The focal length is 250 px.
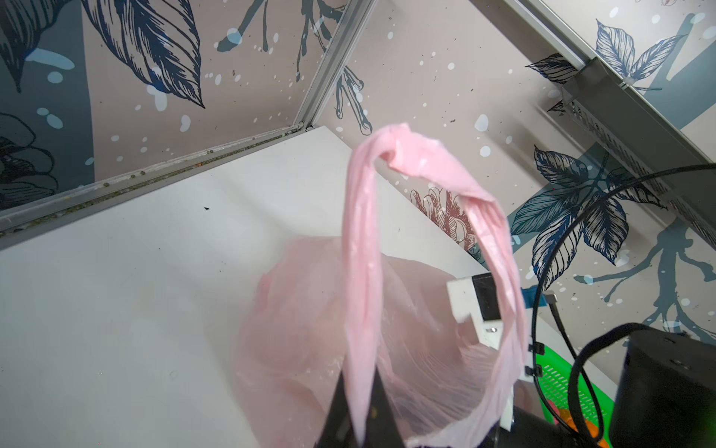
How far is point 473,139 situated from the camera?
58.8 centimetres

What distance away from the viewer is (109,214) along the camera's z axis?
249 mm

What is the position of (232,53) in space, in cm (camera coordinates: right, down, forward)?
(-17.6, -22.0, 35.7)

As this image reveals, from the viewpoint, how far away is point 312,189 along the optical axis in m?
0.46

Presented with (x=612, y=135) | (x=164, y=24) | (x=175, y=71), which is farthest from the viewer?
(x=612, y=135)

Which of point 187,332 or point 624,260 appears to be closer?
point 187,332

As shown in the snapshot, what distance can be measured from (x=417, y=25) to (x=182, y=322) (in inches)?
24.69

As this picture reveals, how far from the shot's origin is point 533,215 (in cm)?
61.5

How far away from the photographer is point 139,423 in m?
0.18

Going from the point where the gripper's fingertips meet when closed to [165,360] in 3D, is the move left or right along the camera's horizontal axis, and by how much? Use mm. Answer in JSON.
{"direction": "left", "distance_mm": 157}

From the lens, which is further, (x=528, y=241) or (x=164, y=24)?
(x=528, y=241)

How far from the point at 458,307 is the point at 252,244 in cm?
24.9

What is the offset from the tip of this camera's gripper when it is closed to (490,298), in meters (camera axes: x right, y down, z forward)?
(0.097, 0.003, 0.087)

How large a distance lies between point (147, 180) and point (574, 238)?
2.837ft

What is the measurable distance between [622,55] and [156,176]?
0.81m

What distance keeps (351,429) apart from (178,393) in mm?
212

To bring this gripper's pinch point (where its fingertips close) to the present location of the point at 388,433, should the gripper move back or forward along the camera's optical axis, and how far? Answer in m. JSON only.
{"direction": "back", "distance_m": 0.035}

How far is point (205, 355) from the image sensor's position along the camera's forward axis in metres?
0.22

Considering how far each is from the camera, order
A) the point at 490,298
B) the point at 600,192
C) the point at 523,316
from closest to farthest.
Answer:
the point at 523,316
the point at 490,298
the point at 600,192

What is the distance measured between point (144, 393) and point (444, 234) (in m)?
0.63

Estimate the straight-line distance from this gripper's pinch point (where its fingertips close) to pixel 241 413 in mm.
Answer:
185

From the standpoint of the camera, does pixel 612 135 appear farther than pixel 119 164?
Yes

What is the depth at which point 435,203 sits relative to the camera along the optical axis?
67.6 centimetres

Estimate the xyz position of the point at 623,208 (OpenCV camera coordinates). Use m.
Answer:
(0.588, -0.023, 0.552)

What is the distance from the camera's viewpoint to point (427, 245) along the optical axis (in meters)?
0.58

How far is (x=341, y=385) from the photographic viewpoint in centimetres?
7.5

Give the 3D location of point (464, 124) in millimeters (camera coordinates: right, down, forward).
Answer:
(250, -205, 581)
